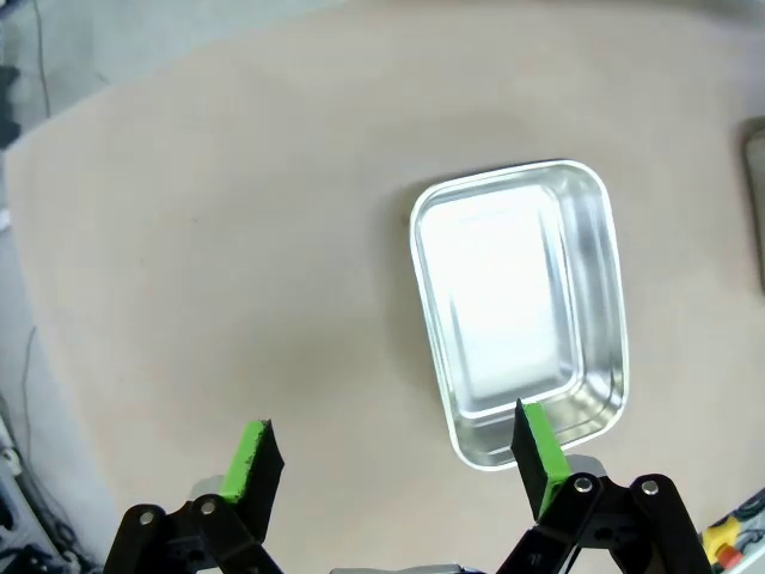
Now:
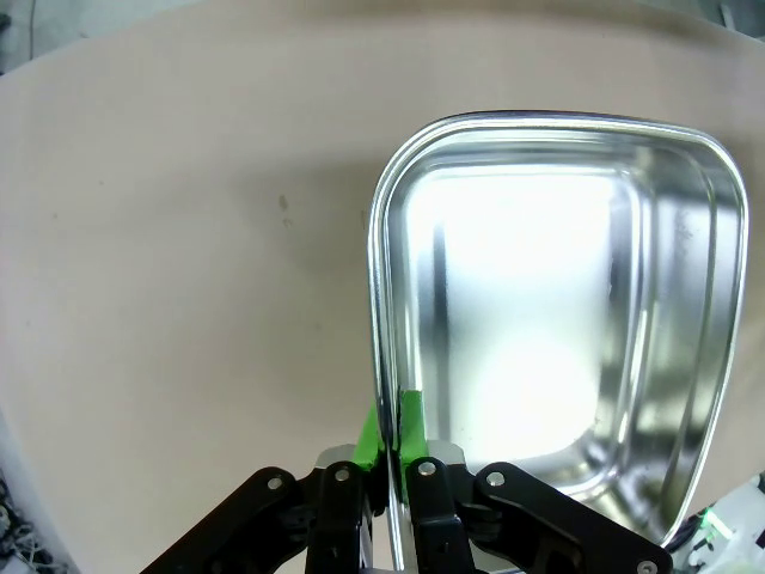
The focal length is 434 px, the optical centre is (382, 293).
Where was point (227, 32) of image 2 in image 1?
[313, 49]
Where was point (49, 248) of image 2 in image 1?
[140, 298]
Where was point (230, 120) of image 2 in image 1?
[334, 140]
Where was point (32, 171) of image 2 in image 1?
[107, 217]
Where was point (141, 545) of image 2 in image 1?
out of view
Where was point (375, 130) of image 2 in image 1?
[485, 138]
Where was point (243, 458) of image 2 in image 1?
[381, 486]
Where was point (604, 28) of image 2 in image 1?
[664, 15]
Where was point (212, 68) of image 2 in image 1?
[304, 88]
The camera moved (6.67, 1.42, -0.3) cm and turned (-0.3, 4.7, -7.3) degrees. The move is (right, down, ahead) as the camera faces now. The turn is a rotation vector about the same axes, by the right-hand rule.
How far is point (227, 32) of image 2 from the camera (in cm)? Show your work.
Match in image 1: (313, 49)
Lens distortion: too large to triangulate
Depth: about 26.8 cm
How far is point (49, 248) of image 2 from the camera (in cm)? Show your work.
Match in image 1: (140, 298)
Lens distortion: too large to triangulate
Depth: about 27.6 cm
